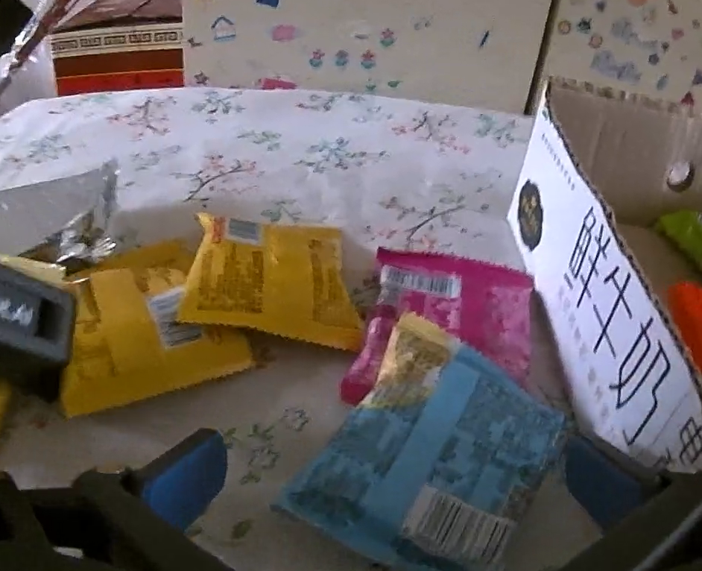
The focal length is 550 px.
The spot at pixel (x=504, y=205) is more remote from the camera than the cardboard box located at (x=597, y=326) by 4.9 inches.
Judging by eye, the light-blue snack packet located at (x=425, y=461) is 6.1 inches from the camera.
Between the spot at pixel (x=541, y=443) and the spot at pixel (x=509, y=235), the lens is nearest to the spot at pixel (x=541, y=443).
The distance from the light-blue snack packet located at (x=425, y=461) to the cardboard box located at (x=597, y=326) is 3.0 inches.
